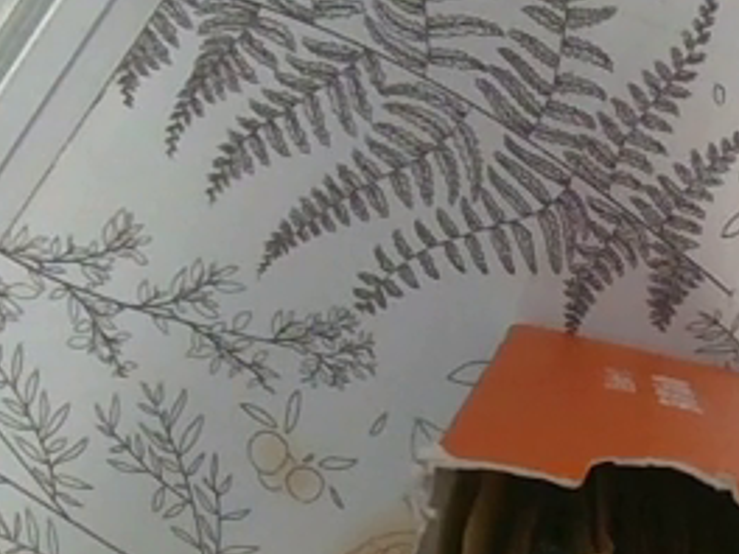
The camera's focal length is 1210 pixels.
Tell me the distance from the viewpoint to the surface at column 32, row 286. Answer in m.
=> 0.280 m.
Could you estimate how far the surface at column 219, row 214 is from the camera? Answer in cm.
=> Approximately 27.0 cm.
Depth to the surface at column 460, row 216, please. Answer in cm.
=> Depth: 25.8 cm.
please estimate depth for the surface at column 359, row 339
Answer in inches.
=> Roughly 10.4 in.
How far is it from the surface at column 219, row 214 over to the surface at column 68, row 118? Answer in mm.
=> It's about 37 mm.
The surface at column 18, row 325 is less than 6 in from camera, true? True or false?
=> false
